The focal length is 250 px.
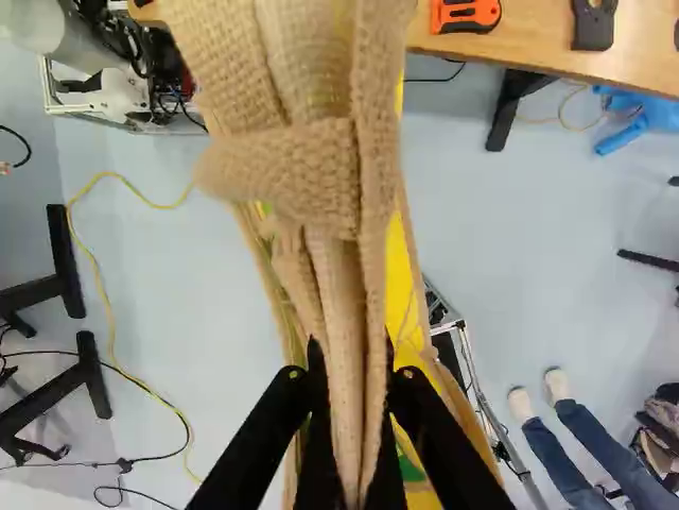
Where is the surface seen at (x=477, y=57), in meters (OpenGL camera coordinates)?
(0.208, 0.332, -0.400)

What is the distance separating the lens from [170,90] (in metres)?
0.69

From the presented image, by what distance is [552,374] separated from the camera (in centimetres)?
132.9

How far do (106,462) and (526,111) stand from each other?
10.181 ft

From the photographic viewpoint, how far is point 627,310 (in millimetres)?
1261

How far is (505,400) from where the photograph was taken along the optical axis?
1412mm

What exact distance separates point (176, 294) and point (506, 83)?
1.76 m

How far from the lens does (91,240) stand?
1213 mm

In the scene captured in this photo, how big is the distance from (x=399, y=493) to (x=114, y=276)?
66.22 inches

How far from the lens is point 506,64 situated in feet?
1.32

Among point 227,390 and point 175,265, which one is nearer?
point 175,265

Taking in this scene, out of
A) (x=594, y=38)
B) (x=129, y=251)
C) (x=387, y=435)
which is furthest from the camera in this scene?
(x=129, y=251)

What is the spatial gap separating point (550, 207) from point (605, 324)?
0.72 meters

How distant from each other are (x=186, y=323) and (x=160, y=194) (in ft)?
2.13

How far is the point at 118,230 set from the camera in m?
1.20

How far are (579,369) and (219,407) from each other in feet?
6.67

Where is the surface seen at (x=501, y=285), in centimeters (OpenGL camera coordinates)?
(74.9, -9.7, -123.8)

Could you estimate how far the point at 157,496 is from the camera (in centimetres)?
169.6

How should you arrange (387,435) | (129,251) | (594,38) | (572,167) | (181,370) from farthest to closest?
(181,370)
(129,251)
(572,167)
(594,38)
(387,435)

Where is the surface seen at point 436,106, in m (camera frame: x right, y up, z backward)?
(0.364, 0.652, -1.038)

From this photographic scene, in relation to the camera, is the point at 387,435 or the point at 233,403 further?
the point at 233,403

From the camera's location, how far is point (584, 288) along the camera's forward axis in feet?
4.05
